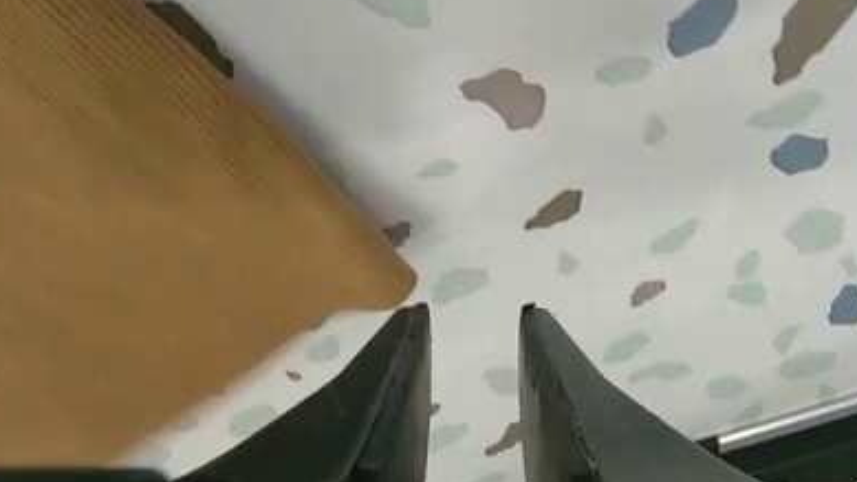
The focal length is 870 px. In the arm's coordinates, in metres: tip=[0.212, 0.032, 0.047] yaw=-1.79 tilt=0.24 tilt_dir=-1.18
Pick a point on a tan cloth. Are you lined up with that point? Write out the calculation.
Tan cloth: pixel (34, 227)
Spot straight below the gripper: (430, 164)
Error right in the picture ≈ -0.077 m
Error up in the picture ≈ 0.003 m
Picture right, in the arm's axes = (cos(yaw), sin(yaw)) = (cos(-1.79), sin(-1.79)) = (-0.217, -0.976)
Picture up, in the arm's axes = (-sin(yaw), cos(yaw)) = (0.976, -0.217)
Move = error right × picture right + error up × picture up = -0.077 × (-0.217, -0.976) + 0.003 × (0.976, -0.217) = (0.020, 0.075) m
New position = tip + move = (0.212, 0.032) + (0.020, 0.075) = (0.232, 0.107) m
Distance to move = √(0.020² + 0.075²) = 0.078 m
Lined up (within 0.02 m)? 0.078 ≥ 0.02, so no
